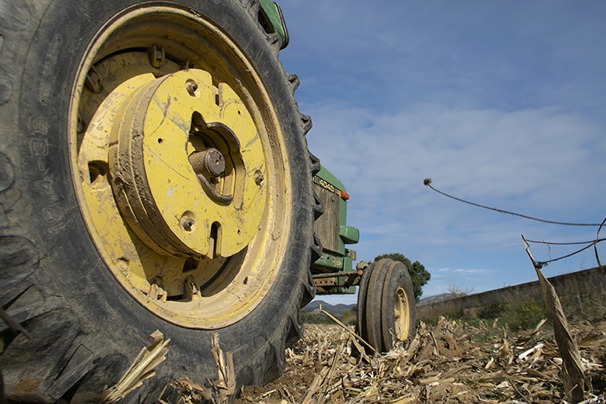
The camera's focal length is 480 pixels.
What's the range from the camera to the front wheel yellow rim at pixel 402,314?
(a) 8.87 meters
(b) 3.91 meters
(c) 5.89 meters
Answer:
b
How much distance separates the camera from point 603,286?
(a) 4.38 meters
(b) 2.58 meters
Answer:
a
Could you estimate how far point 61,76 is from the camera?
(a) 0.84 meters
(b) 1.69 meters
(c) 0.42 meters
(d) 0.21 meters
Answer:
b
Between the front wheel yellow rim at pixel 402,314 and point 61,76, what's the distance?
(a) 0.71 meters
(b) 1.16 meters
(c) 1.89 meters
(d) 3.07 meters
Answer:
d
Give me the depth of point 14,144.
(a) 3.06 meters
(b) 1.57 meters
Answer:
b
